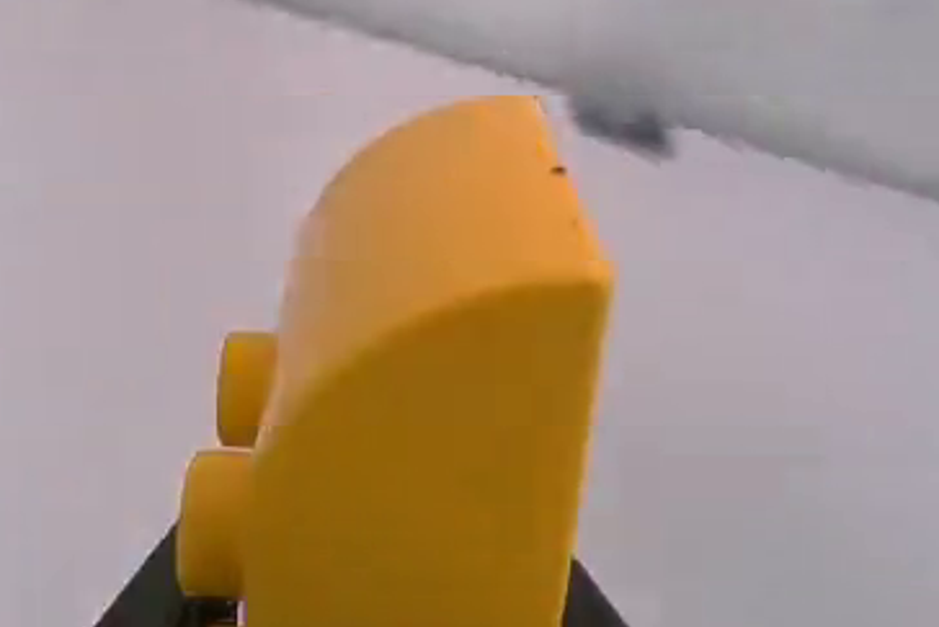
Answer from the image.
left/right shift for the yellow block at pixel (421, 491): 0.4 cm right
